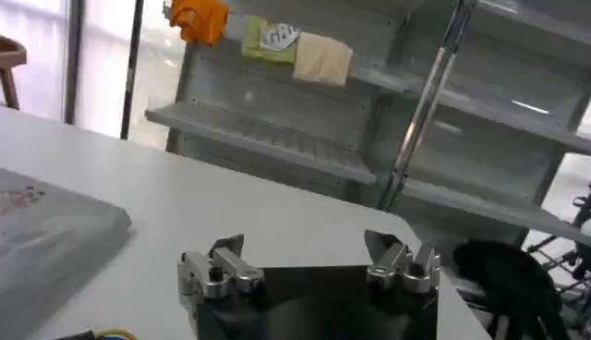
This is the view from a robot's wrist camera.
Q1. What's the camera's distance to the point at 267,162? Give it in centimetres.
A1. Approximately 152.9cm

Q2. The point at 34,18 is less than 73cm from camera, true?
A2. No

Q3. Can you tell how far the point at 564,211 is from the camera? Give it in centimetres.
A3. Approximately 163.5cm

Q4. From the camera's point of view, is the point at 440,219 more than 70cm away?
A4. Yes

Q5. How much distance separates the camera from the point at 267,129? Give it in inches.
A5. Approximately 54.0in

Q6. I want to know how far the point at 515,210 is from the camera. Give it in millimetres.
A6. Approximately 1334mm

